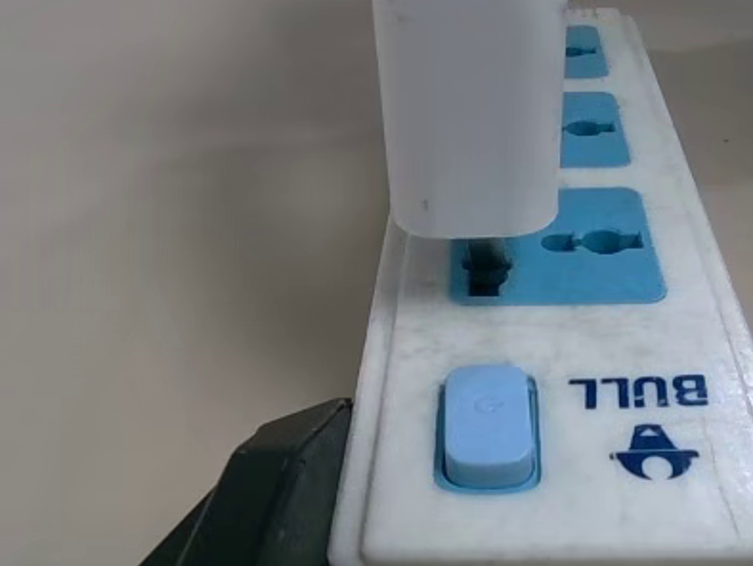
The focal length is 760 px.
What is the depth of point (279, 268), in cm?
16.3
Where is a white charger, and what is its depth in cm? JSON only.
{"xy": [467, 73], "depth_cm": 8.3}
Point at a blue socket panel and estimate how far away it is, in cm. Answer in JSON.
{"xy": [587, 251], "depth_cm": 12.1}
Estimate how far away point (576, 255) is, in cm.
12.1
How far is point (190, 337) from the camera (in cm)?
14.7
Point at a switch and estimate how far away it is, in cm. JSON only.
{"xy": [486, 429], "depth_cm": 9.1}
